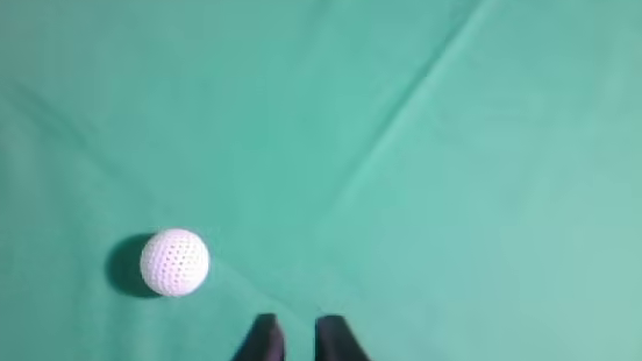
- How wide is the ball, for grasping purposes (millimetres)? No need to be exact.
- 41 mm.
- Depth reading at the ball (millimetres)? No need to be exact.
- 318 mm.
